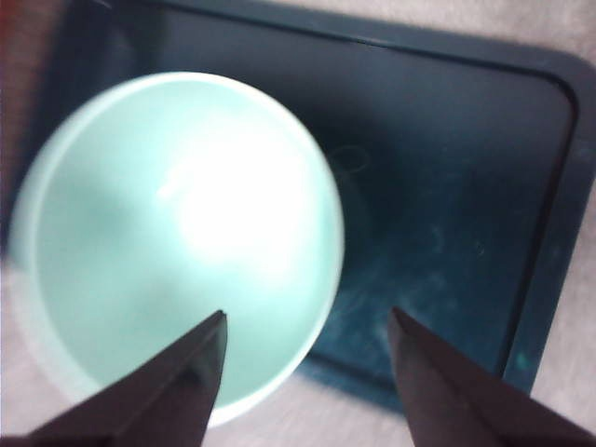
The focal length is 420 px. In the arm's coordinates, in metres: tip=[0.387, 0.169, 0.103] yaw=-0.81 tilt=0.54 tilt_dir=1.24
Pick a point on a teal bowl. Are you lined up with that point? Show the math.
Teal bowl: at (179, 202)
Spot straight below the gripper: (320, 317)
Error right in the image ≈ -0.080 m
Error up in the image ≈ 0.046 m
Image right, in the arm's axes = (cos(yaw), sin(yaw)) = (cos(-0.81), sin(-0.81)) = (0.689, -0.724)
Image up, in the arm's axes = (-sin(yaw), cos(yaw)) = (0.724, 0.689)
Move = error right · image right + error up · image up = -0.080 · (0.689, -0.724) + 0.046 · (0.724, 0.689) = (-0.022, 0.090) m
Goal = tip + move = (0.387, 0.169) + (-0.022, 0.090) = (0.365, 0.259) m
Length of the move = √((-0.022)² + 0.090²) = 0.093 m
Lined up (within 0.02 m)? 0.093 ≥ 0.02, so no
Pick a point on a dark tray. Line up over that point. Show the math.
Dark tray: at (456, 140)
Spot straight below the gripper: (320, 317)
Error right in the image ≈ 0.047 m
Error up in the image ≈ 0.073 m
Image right, in the arm's axes = (cos(yaw), sin(yaw)) = (cos(-0.81), sin(-0.81)) = (0.689, -0.724)
Image up, in the arm's axes = (-sin(yaw), cos(yaw)) = (0.724, 0.689)
Move = error right · image right + error up · image up = 0.047 · (0.689, -0.724) + 0.073 · (0.724, 0.689) = (0.085, 0.016) m
Goal = tip + move = (0.387, 0.169) + (0.085, 0.016) = (0.472, 0.185) m
Length of the move = √(0.085² + 0.016²) = 0.086 m
Lined up to begin with (within 0.02 m)? 0.086 ≥ 0.02, so no
